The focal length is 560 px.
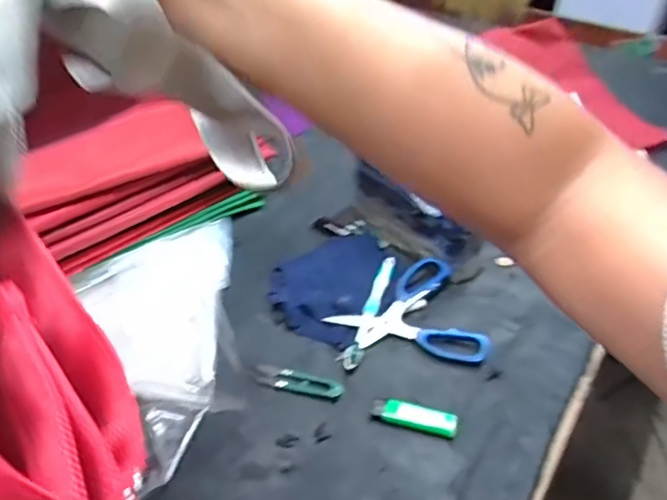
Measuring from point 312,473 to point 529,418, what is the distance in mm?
220

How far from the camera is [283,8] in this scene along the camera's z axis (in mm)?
223

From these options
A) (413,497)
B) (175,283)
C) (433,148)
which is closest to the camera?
(433,148)

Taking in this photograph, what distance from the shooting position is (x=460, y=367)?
1.961 feet

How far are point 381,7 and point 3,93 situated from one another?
0.526 ft

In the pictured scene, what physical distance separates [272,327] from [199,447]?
0.506 feet

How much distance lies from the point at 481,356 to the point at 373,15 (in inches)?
17.28

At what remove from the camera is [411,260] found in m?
0.71

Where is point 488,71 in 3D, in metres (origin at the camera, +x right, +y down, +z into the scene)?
(0.068, -0.079, 0.246)

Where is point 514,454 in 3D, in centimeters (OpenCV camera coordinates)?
(16.9, 19.1, 52.5)

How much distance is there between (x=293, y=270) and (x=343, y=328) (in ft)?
0.36

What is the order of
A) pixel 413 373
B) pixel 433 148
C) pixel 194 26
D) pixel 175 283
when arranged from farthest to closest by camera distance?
pixel 175 283 > pixel 413 373 > pixel 433 148 > pixel 194 26

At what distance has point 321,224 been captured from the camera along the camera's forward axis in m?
0.77

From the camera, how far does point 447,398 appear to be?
570mm

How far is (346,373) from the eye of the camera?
0.59 metres

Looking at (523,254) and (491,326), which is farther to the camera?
(491,326)

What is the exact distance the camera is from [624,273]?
0.22 meters

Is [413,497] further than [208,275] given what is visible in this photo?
No

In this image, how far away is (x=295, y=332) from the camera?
63.3cm

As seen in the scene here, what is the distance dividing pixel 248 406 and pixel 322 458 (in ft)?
0.30

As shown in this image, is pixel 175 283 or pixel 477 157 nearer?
pixel 477 157

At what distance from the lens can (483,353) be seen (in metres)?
0.60

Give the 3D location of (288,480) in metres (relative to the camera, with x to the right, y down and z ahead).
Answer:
(-0.042, 0.211, 0.506)
